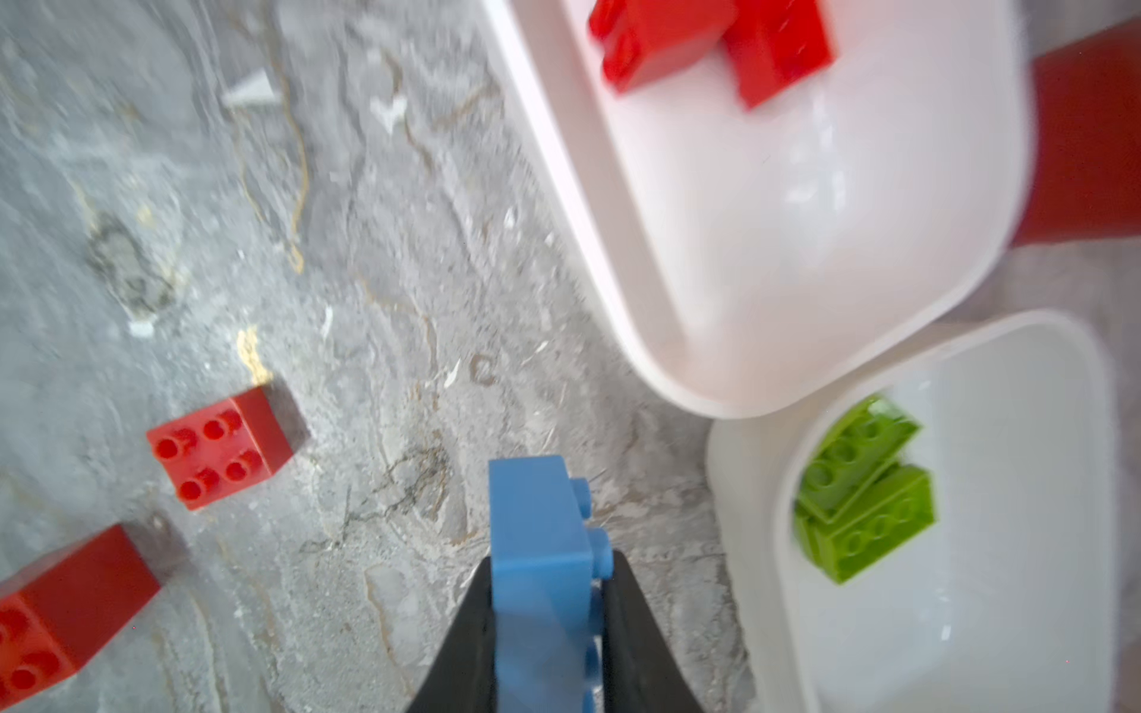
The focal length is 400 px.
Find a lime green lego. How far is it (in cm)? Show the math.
Pixel: (861, 447)
Endpoints: (802, 506), (898, 408)
Size in pixels = √((898 - 802)² + (506 - 408)²) = 137 px
Physical size ≈ 6.4 cm
Depth = focal length × physical size / size in pixels = 400 × 6.4 / 137 = 18.7 cm
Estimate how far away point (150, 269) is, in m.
0.150
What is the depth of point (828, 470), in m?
0.195
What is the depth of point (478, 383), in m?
0.180
